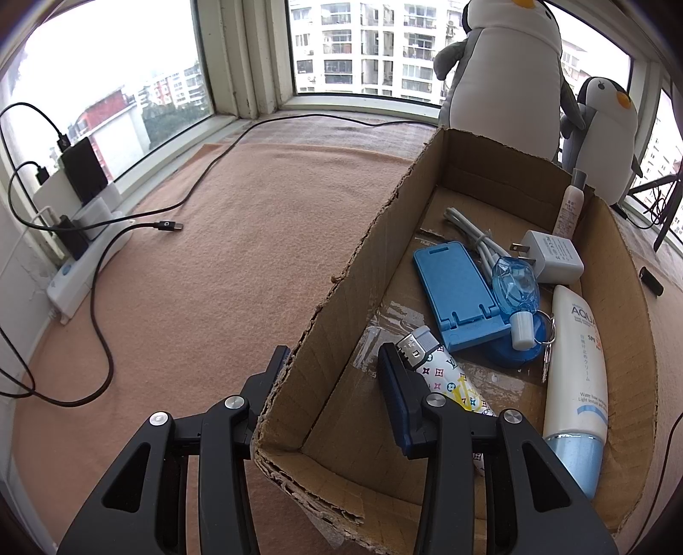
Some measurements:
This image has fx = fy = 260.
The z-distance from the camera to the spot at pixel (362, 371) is 0.13 m.
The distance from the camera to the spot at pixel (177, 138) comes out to 0.32 m.
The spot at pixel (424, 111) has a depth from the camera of 0.36 m.
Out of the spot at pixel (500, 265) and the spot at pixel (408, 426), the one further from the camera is the spot at pixel (500, 265).
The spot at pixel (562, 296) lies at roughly 0.13 m from the camera.
